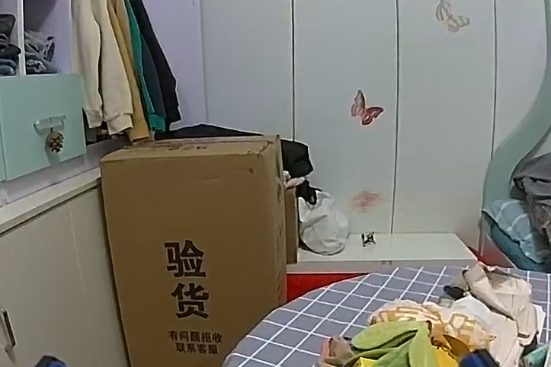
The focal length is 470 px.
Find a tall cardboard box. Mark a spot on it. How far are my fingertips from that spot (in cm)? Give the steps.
Where the fingertips would meet: at (261, 348), depth ≈ 13.1 cm
Tall cardboard box: at (197, 209), depth ≈ 116.2 cm
Forward = object depth - fingertip depth = 116.2 - 13.1 = 103.1 cm
Right of the fingertips ≈ -16.2 cm
Down from the fingertips ≈ -7.5 cm
Total distance = √(forward² + right² + down²) = √(103.1² + (-16.2)² + (-7.5)²) = 104.6 cm
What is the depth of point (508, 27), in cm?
154.7
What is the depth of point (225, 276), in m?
1.213
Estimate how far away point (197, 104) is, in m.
1.737
